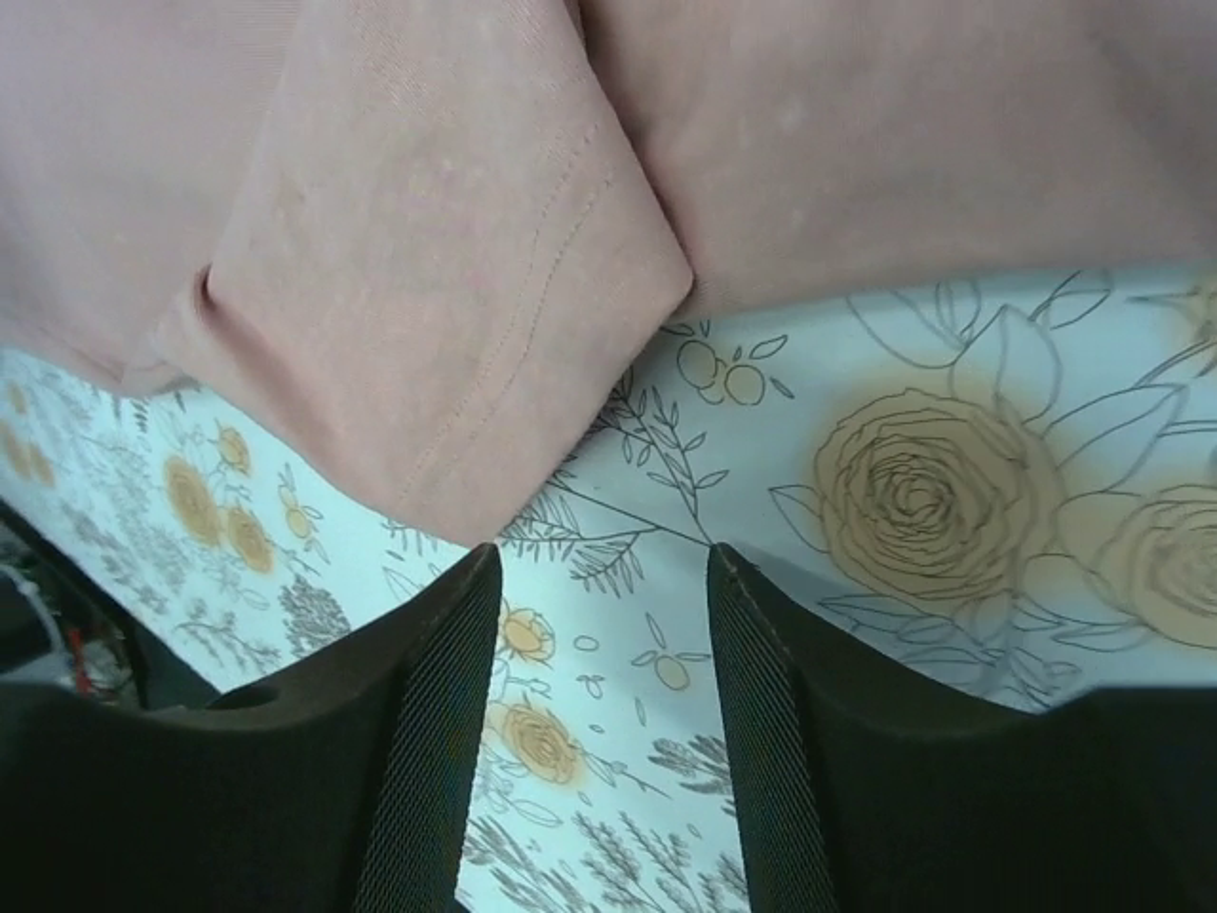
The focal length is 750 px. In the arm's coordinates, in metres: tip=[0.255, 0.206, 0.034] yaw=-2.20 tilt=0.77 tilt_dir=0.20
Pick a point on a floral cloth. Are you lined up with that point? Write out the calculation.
Floral cloth: at (970, 466)
Spot straight below the gripper: (658, 522)
Offset right in the picture ≈ 0.060 m
Offset up in the picture ≈ 0.028 m
Picture right, in the arm's axes = (cos(yaw), sin(yaw)) = (cos(-2.20), sin(-2.20)) = (-0.589, -0.808)
Picture up, in the arm's axes = (-sin(yaw), cos(yaw)) = (0.808, -0.589)
Move = offset right × picture right + offset up × picture up = 0.060 × (-0.589, -0.808) + 0.028 × (0.808, -0.589) = (-0.013, -0.065) m
New position = tip + move = (0.255, 0.206) + (-0.013, -0.065) = (0.242, 0.141) m
Length of the move = √((-0.013)² + (-0.065)²) = 0.066 m
Lined up (within 0.02 m)? 0.066 ≥ 0.02, so no
